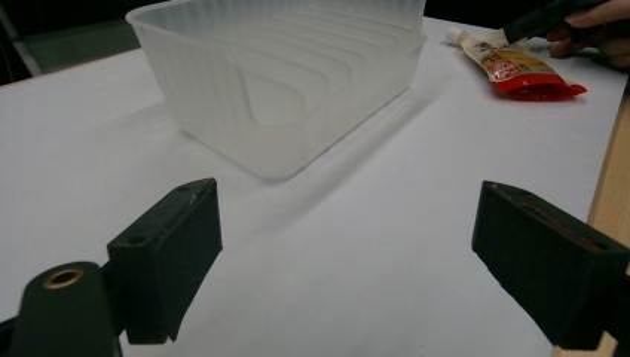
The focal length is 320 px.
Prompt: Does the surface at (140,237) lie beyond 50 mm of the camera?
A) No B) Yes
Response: B

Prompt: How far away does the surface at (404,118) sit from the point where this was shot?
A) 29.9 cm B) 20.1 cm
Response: A

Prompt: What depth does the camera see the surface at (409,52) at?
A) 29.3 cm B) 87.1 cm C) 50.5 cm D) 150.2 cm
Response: A

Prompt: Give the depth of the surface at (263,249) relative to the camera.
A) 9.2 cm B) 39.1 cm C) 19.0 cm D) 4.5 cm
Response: C

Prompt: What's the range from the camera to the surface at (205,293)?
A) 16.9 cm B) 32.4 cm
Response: A

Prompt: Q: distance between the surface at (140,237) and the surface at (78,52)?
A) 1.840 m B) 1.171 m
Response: A

